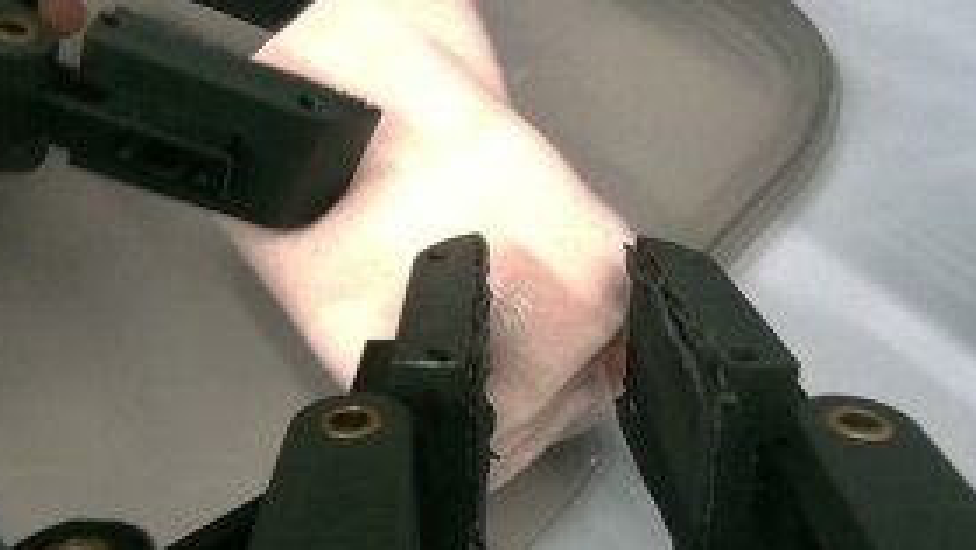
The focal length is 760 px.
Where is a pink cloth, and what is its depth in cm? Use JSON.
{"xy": [463, 173], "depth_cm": 10.3}
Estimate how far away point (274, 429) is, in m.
0.138
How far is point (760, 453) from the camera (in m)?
0.070
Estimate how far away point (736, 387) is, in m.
0.069
